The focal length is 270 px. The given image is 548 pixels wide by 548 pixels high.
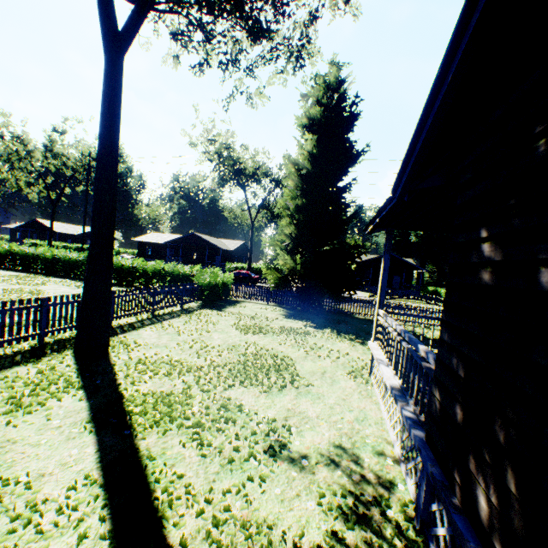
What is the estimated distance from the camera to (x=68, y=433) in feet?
14.5

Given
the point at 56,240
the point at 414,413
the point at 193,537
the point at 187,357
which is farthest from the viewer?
the point at 56,240

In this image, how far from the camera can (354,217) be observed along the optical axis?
17859mm

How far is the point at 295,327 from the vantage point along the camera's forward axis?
1372cm

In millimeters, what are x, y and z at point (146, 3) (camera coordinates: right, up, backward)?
(-3499, 7433, -7539)

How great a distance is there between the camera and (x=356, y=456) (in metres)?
4.62

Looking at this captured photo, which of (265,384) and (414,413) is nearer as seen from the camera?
(414,413)

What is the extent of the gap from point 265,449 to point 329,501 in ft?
3.95

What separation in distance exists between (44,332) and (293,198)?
14.6 m

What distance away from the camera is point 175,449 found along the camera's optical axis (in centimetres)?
434

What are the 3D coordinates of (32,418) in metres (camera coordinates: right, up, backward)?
(-4.12, -2.47, -4.69)

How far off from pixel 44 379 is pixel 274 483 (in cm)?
549

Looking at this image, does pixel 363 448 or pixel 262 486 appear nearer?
pixel 262 486

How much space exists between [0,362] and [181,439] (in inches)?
213

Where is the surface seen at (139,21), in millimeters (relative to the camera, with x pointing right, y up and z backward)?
(-3777, 7107, -7723)

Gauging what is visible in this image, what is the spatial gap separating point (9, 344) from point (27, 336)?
1.37 feet

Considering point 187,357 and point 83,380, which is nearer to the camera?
point 83,380

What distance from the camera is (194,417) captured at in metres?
5.23

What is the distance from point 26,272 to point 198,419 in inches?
1028

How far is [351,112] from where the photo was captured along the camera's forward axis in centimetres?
1736

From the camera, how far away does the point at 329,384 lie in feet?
24.2

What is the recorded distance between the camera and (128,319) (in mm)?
11664

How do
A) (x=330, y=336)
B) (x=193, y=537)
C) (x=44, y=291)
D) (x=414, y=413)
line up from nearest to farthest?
(x=193, y=537), (x=414, y=413), (x=330, y=336), (x=44, y=291)
